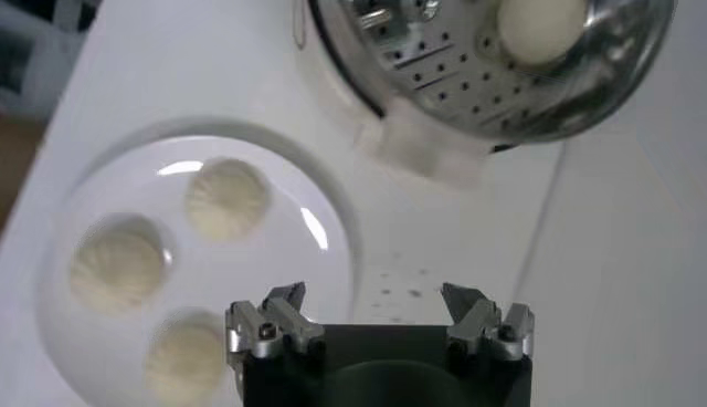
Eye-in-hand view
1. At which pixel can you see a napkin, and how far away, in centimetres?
Not in view.
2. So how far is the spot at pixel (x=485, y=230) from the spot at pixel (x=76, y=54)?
About 92.1 cm.
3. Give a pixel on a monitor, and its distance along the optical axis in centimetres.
Not in this picture.
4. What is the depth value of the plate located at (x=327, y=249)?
About 42.9 cm.
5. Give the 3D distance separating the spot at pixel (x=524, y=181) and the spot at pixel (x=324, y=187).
About 28.4 cm.
